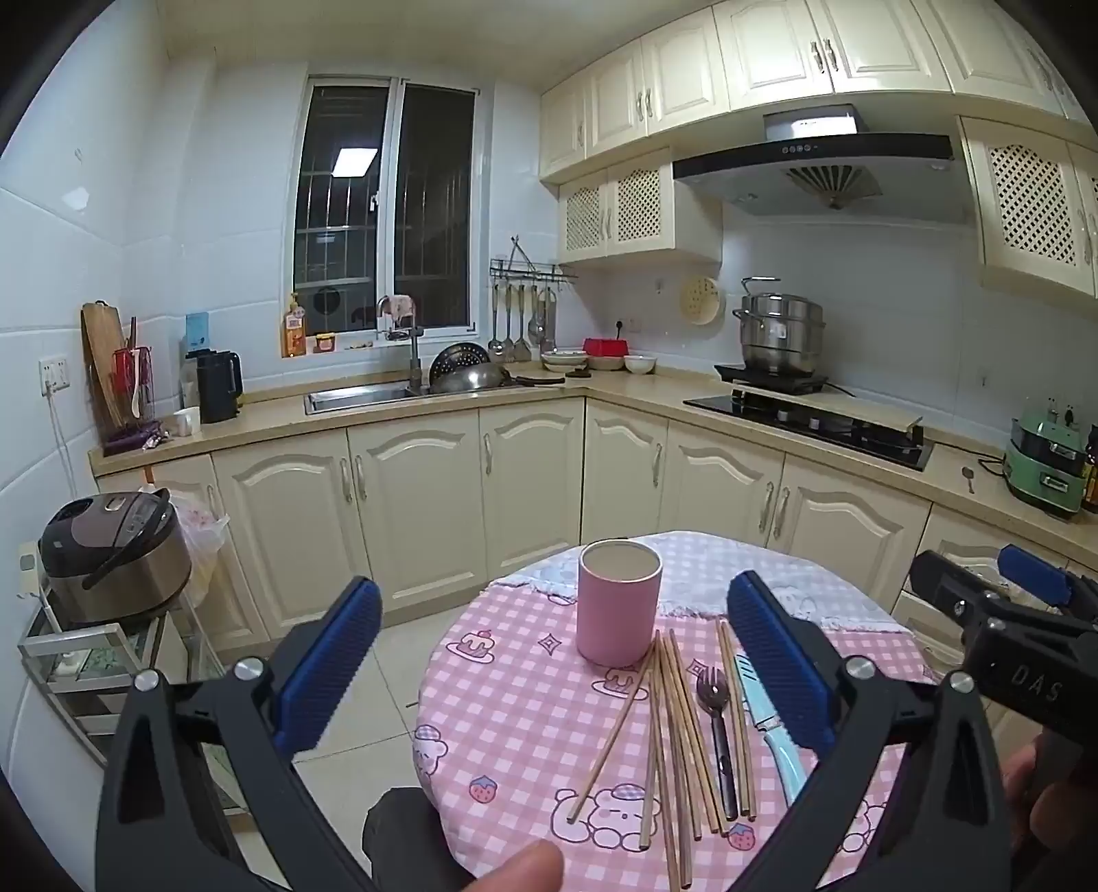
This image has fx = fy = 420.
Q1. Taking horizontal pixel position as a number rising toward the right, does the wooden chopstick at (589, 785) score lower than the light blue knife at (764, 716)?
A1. yes

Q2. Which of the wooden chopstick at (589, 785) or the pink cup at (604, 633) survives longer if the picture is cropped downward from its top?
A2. the wooden chopstick

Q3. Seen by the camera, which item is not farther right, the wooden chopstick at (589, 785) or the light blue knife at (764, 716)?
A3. the wooden chopstick

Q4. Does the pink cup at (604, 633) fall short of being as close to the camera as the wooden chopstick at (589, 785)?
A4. yes

